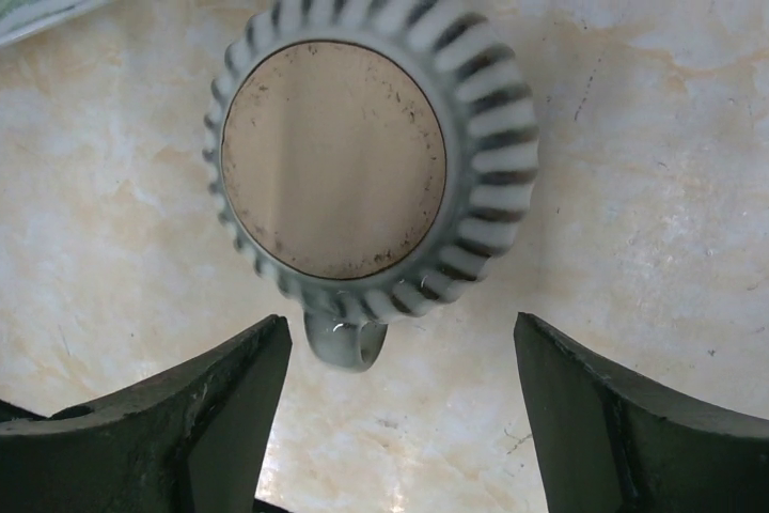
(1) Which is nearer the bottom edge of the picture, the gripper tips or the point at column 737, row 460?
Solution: The point at column 737, row 460.
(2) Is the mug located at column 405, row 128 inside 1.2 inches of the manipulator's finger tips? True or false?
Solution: False.
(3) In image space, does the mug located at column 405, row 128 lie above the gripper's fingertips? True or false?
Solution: True.
